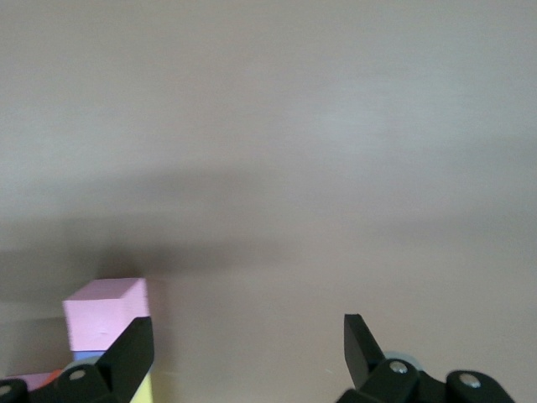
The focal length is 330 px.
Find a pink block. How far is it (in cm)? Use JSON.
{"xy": [99, 311], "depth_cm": 34.2}
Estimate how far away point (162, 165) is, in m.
0.378
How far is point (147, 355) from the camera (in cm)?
14.2
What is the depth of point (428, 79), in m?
0.363
